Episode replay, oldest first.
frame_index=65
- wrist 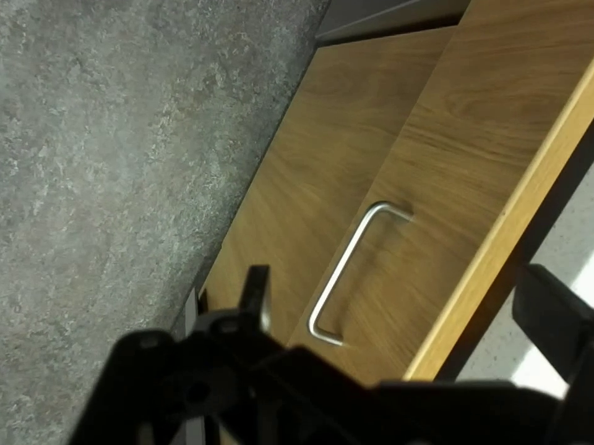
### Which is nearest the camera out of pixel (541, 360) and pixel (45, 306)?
pixel (541, 360)

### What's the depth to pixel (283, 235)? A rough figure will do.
approximately 64 cm

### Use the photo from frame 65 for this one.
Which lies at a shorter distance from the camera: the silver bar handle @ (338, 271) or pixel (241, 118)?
the silver bar handle @ (338, 271)

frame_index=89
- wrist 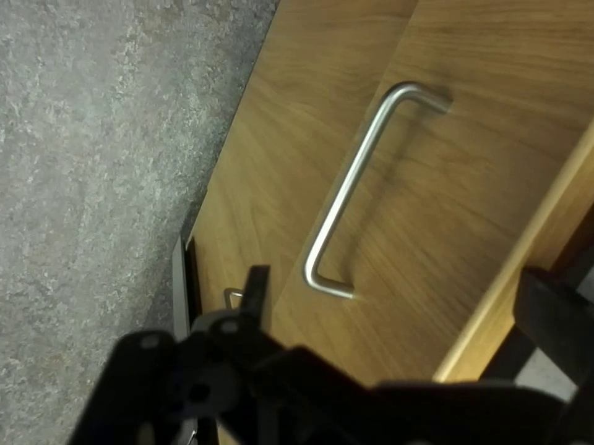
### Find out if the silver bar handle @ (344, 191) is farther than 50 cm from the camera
no

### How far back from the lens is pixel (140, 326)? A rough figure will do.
approximately 108 cm

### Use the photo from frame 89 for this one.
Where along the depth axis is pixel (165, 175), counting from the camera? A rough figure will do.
approximately 95 cm

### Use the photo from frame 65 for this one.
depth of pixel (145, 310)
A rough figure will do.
approximately 109 cm

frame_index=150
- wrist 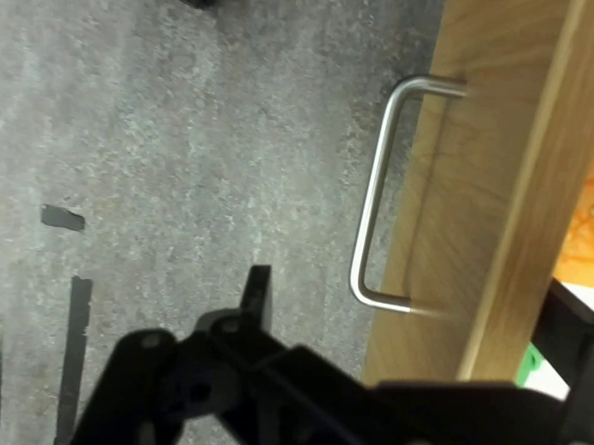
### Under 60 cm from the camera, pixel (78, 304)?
no

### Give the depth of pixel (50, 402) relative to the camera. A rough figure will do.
approximately 118 cm

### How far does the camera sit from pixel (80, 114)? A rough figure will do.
approximately 97 cm

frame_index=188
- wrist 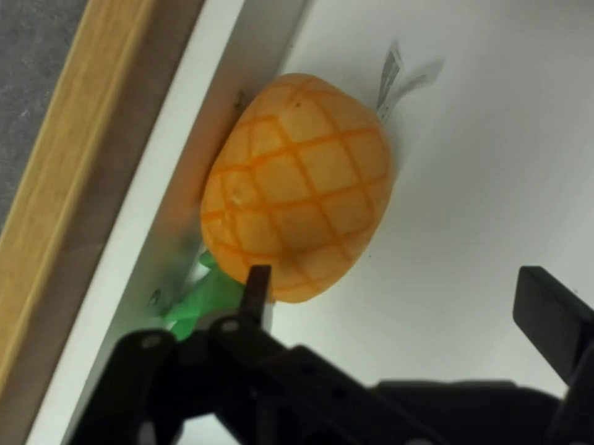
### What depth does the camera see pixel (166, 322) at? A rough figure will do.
approximately 22 cm

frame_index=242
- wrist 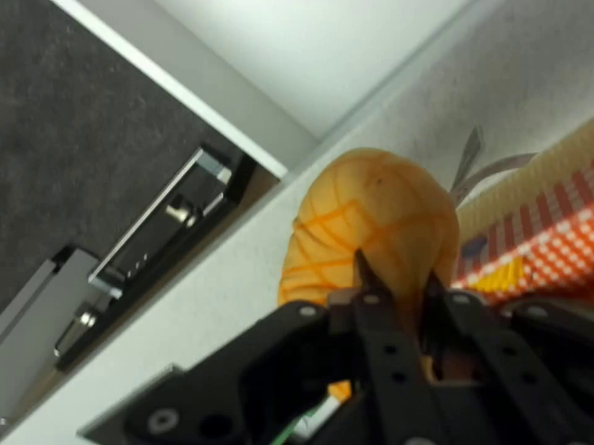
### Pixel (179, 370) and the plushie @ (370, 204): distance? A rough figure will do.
approximately 44 cm

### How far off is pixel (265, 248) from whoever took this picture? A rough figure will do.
approximately 39 cm

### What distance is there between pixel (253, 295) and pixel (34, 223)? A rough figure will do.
approximately 162 cm

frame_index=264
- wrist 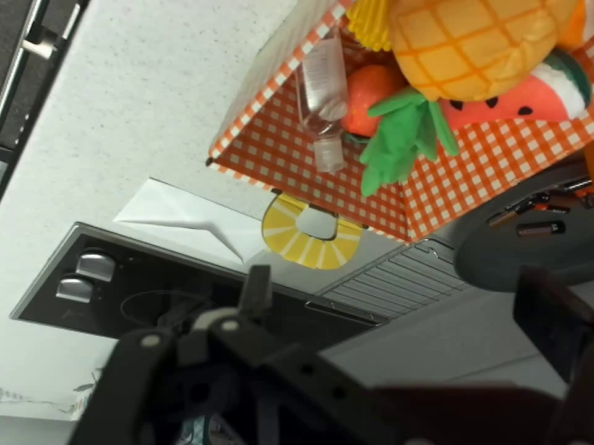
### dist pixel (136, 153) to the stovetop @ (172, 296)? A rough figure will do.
approximately 26 cm

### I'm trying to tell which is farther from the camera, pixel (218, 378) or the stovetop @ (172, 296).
the stovetop @ (172, 296)

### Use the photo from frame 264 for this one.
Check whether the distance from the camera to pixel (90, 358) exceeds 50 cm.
yes

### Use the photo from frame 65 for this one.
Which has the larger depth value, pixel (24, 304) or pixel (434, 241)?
pixel (24, 304)

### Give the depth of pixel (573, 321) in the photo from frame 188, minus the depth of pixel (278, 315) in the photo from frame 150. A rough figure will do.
-94 cm

